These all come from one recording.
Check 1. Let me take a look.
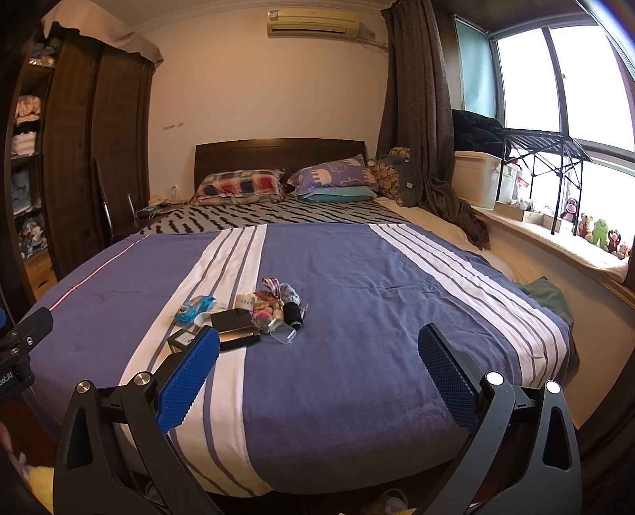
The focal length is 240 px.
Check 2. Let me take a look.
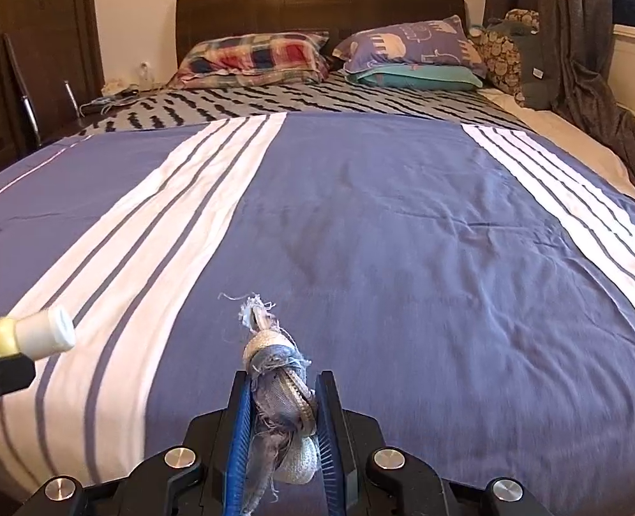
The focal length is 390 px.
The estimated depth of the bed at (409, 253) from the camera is 38.8 cm.
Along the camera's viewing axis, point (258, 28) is 171.8 cm out.
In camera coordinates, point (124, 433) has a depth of 23.0 cm.
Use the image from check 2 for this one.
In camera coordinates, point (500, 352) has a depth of 27.9 cm.
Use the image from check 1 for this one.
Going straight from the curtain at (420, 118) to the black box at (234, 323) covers 160.3 cm.
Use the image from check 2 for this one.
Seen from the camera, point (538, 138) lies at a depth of 92.1 cm.
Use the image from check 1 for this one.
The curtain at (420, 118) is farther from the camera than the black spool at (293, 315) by 89.9 cm.
